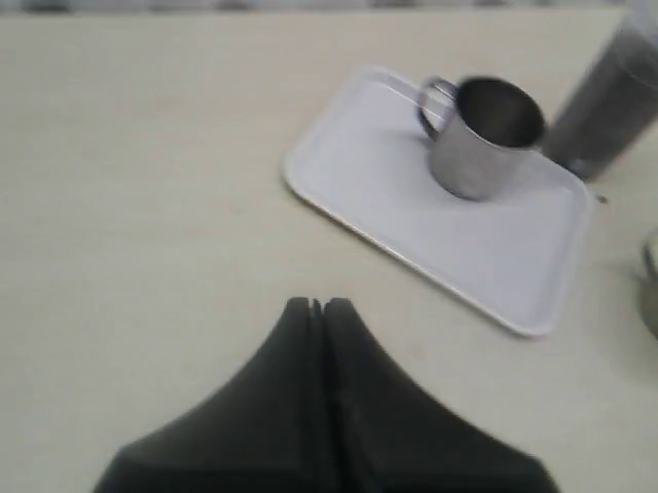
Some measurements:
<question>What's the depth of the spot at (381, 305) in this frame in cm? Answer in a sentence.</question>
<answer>The distance between the lens and the spot at (381, 305) is 42.8 cm.</answer>
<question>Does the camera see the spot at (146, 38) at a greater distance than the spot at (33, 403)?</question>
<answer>Yep</answer>
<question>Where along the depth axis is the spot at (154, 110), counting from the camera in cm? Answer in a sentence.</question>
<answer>Along the camera's viewing axis, the spot at (154, 110) is 50.9 cm out.</answer>
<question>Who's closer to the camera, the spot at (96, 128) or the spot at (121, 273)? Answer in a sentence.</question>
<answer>Depth-wise, of the spot at (96, 128) and the spot at (121, 273), the nearer is the spot at (121, 273).</answer>
